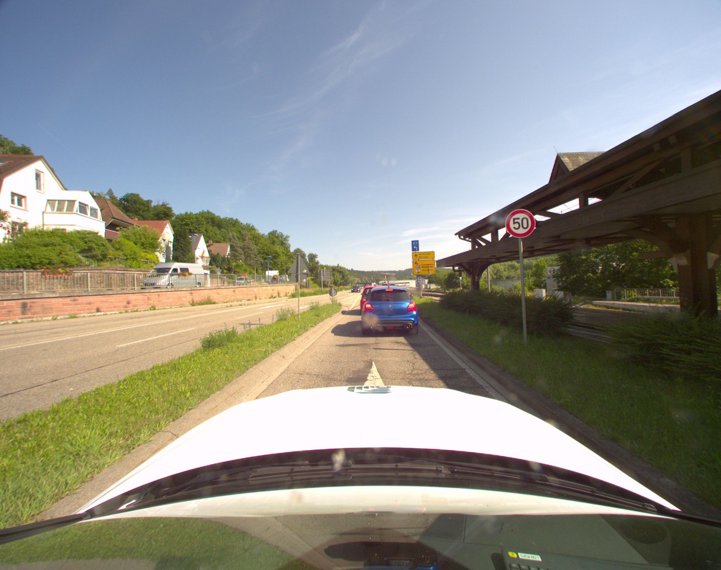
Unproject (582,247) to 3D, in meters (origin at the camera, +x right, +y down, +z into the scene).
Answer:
(7.77, -1.28, 9.66)

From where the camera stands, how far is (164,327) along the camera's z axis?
34.6ft

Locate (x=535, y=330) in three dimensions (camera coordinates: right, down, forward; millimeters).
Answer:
(4288, 1169, 6810)

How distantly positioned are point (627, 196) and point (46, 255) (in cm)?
2795

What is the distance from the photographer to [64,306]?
1293 centimetres

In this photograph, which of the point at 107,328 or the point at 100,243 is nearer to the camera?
the point at 107,328

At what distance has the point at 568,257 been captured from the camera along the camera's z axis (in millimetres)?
32684

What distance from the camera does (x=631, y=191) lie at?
4741 mm

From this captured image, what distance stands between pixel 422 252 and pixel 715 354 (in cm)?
1906

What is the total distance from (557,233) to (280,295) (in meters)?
31.8

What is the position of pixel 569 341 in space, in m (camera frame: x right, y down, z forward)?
(4.41, 1.25, 5.84)

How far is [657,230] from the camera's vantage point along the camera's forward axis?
22.1 feet

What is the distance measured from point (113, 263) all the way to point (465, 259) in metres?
27.1

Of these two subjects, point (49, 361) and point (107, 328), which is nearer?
point (49, 361)

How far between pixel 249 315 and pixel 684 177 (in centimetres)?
1560

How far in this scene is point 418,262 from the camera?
21835 millimetres

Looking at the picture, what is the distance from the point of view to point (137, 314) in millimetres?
14793

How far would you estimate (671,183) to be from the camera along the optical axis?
162 inches

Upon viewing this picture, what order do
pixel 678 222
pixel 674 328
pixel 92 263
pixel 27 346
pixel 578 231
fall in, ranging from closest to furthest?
pixel 674 328 → pixel 678 222 → pixel 578 231 → pixel 27 346 → pixel 92 263

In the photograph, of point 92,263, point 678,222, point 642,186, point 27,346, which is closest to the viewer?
point 642,186

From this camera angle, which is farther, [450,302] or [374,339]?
[450,302]

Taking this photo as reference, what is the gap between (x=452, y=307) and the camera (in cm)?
1330

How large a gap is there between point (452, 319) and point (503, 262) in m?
7.21
